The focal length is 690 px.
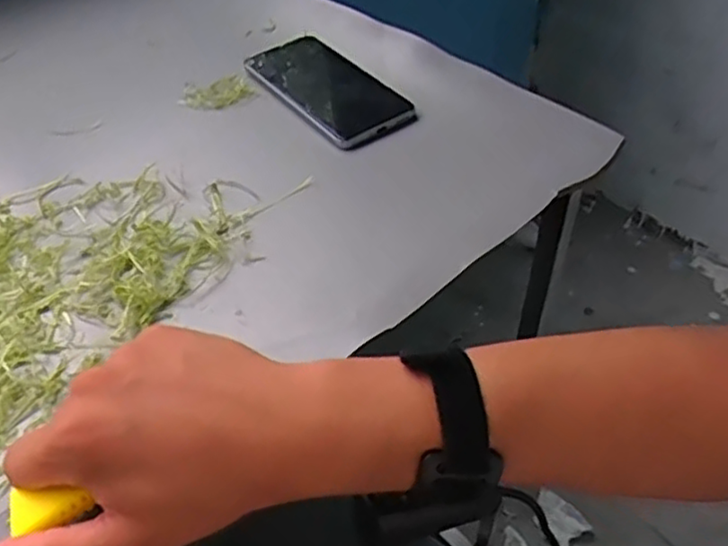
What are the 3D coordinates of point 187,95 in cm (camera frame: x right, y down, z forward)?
(-15.3, -15.4, 59.6)

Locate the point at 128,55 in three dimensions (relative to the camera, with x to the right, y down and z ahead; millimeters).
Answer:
(-222, -205, 645)

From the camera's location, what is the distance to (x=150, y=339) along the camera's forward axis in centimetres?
30.7

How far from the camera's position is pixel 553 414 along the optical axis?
0.304 metres

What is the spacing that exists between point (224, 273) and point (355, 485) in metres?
0.195

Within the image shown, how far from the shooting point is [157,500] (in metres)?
0.271

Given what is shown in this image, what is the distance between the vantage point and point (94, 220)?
18.86 inches

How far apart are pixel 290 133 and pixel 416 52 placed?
14.6 cm

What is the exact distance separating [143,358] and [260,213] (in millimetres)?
202

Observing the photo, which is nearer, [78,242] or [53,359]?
[53,359]

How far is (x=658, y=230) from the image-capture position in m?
1.878

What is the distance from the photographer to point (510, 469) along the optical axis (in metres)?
0.298

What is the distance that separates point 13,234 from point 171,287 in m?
0.128

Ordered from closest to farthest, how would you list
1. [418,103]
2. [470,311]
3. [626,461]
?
[626,461]
[418,103]
[470,311]

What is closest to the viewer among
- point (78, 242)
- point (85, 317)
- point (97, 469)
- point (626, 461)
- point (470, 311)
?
point (97, 469)

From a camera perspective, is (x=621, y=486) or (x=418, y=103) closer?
(x=621, y=486)

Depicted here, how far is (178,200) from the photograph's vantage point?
0.495 metres

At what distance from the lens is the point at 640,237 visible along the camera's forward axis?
6.153 ft

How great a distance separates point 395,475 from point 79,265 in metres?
0.267

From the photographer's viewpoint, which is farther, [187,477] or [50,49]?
[50,49]

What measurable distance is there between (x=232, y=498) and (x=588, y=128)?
38.3 centimetres

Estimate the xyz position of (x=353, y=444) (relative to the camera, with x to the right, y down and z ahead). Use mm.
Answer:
(-4, 70, 280)

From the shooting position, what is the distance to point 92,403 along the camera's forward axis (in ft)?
0.901
